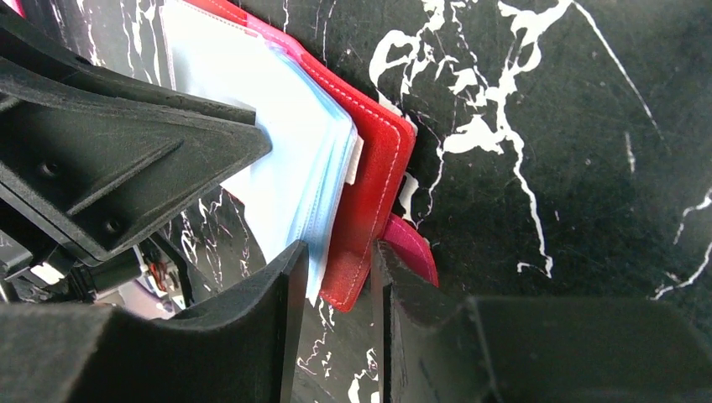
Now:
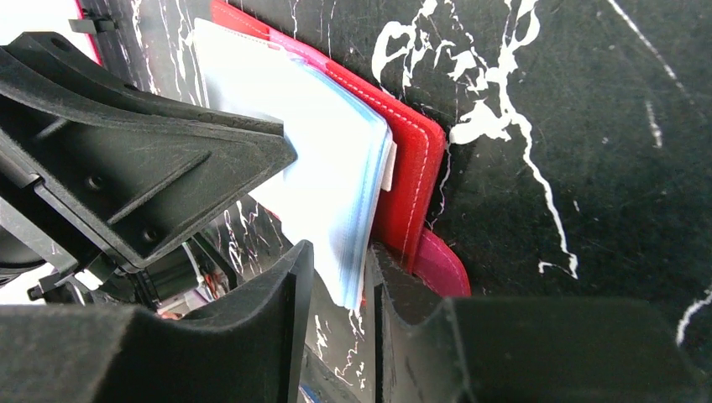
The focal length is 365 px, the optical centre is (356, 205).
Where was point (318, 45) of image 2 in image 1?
[311, 42]
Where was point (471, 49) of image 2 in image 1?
[474, 67]
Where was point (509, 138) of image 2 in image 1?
[502, 151]
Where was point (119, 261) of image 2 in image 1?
[79, 254]
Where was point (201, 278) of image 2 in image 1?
[144, 267]
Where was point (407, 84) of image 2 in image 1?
[406, 91]
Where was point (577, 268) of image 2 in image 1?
[551, 268]
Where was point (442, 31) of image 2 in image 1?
[446, 47]
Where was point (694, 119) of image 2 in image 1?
[662, 152]
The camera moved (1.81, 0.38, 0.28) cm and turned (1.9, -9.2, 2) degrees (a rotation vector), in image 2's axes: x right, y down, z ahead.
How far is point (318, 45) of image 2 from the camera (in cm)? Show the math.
In image 1: (311, 42)
Lens distortion: small
Without the rotation = (311, 42) rotated by (-1.9, 9.2, -2) degrees = (365, 58)
Disparity in x = 365 - 318 = 47 px
Pixels from centre = 365 - 356 = 9 px
Depth = (focal length * move right - pixels from centre * move ahead) / disparity = (365 * 1.81 - 9 * 0.28) / 47 = (660.65 - 2.52) / 47 = 658.13 / 47 = 14.0 cm
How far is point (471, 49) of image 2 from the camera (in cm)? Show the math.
In image 1: (474, 67)
Lens distortion: small
Without the rotation = (474, 67) rotated by (-1.9, 9.2, -2) degrees = (536, 67)
Disparity in x = 536 - 471 = 65 px
Pixels from centre = 536 - 356 = 180 px
Depth = (focal length * move right - pixels from centre * move ahead) / disparity = (365 * 1.81 - 180 * 0.28) / 65 = (660.65 - 50.4) / 65 = 610.25 / 65 = 9.4 cm
